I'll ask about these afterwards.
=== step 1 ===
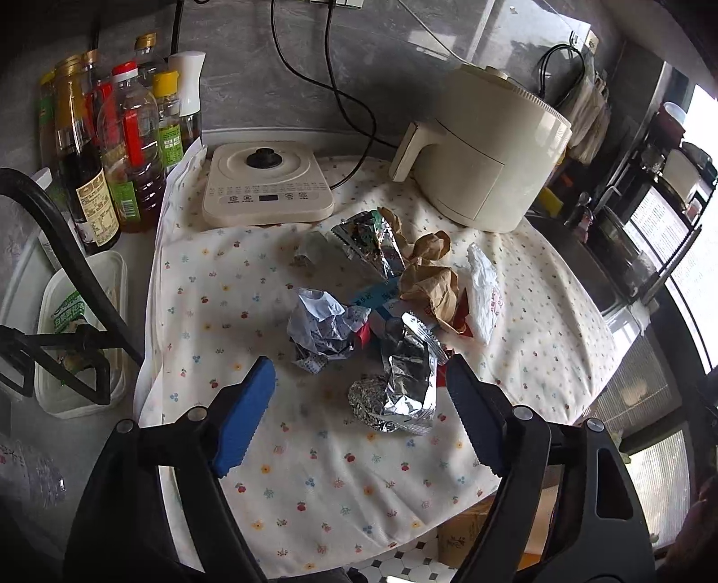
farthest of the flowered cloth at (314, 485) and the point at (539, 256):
point at (539, 256)
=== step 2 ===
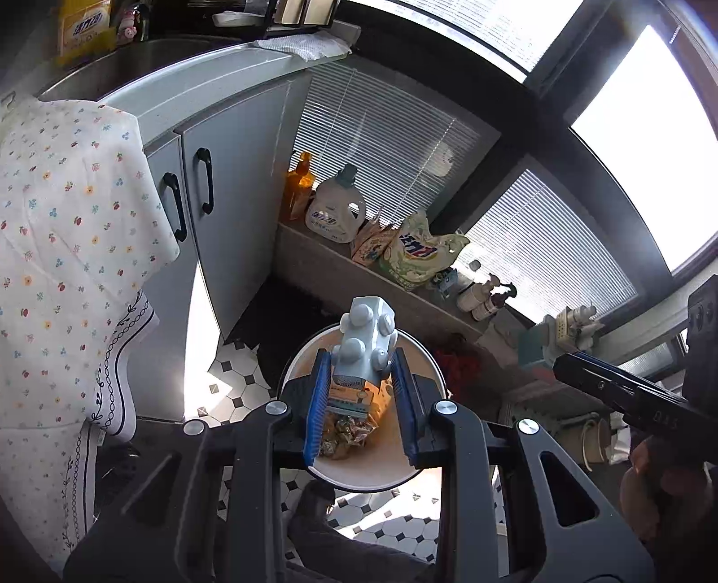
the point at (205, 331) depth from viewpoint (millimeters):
634
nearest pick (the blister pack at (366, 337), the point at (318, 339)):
blister pack at (366, 337)
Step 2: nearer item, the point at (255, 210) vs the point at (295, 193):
point at (255, 210)
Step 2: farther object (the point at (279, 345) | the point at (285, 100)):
point at (279, 345)
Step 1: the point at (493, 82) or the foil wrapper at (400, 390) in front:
foil wrapper at (400, 390)
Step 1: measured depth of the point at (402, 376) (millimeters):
190
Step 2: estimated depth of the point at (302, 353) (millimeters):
346
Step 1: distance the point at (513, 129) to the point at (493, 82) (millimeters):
75
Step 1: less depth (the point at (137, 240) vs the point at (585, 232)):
point at (137, 240)
